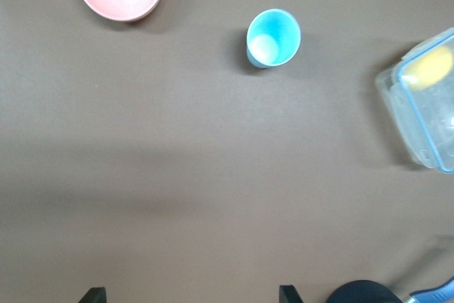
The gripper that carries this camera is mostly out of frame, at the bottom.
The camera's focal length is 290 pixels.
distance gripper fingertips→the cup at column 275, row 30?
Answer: roughly 17.4 inches
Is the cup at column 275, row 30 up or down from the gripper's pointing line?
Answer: up
